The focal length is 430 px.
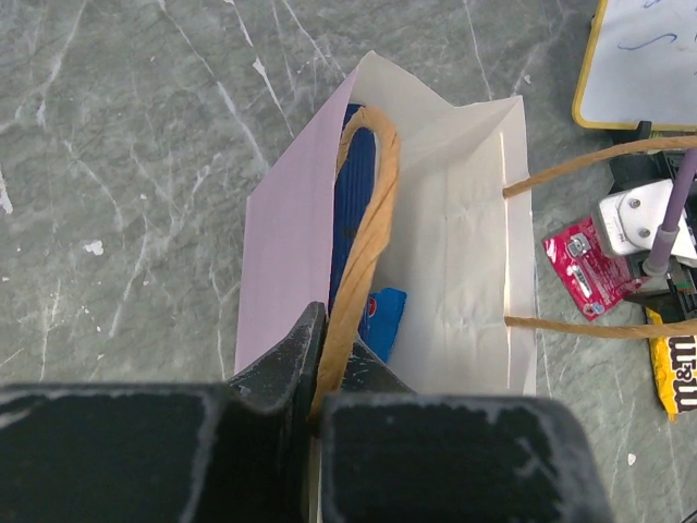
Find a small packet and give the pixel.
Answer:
[381,316]

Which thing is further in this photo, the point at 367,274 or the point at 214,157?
the point at 214,157

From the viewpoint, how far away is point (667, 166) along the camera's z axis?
319 millimetres

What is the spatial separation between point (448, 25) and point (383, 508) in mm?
488

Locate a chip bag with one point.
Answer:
(354,208)

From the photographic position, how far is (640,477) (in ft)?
1.290

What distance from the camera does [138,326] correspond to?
323 millimetres

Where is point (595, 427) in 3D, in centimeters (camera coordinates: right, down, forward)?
(23.0, 15.1, 39.1)

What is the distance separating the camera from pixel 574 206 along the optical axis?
0.428m

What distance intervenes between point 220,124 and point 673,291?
37.5 centimetres

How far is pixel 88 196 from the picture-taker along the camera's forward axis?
33.0cm

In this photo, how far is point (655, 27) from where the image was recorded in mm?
391

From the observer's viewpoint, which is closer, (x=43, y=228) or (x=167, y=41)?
(x=43, y=228)

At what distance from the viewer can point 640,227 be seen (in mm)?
271

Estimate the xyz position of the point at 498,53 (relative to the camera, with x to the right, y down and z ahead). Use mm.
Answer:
(157, -218, 439)

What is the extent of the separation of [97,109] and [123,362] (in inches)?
8.02

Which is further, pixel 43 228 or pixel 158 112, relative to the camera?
pixel 158 112

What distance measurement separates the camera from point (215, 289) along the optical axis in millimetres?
340

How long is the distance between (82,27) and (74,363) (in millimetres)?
274
